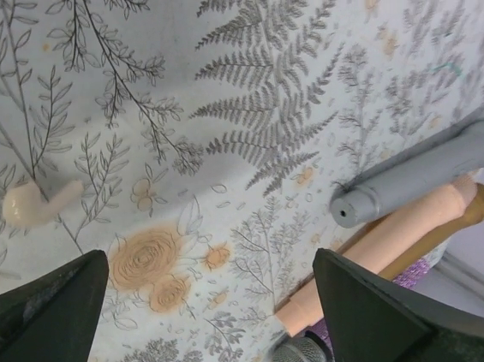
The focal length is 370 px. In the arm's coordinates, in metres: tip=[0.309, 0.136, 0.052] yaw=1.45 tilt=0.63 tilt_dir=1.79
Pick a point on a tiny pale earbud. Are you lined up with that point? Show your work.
Tiny pale earbud: pixel (27, 213)
Where the gripper would land, going straight down: (151, 192)
Gap right in the image ≈ -0.055 m
Gap up in the image ≈ 0.012 m (as if seen from straight overhead; perspective puts the point's pixel below the landing spot)
Image right, in the arm's axes = (cos(yaw), sin(yaw)) = (cos(1.45), sin(1.45)) = (0.121, 0.993)
Image up, in the arm's axes = (-sin(yaw), cos(yaw)) = (-0.993, 0.121)
Move = gap right · image right + gap up · image up = -0.055 · (0.121, 0.993) + 0.012 · (-0.993, 0.121) = (-0.019, -0.053) m
New position = tip + move = (0.309, 0.136) + (-0.019, -0.053) = (0.290, 0.083) m
Distance to move = √((-0.019)² + (-0.053)²) = 0.056 m
Lined up (within 0.02 m)? 0.056 ≥ 0.02, so no
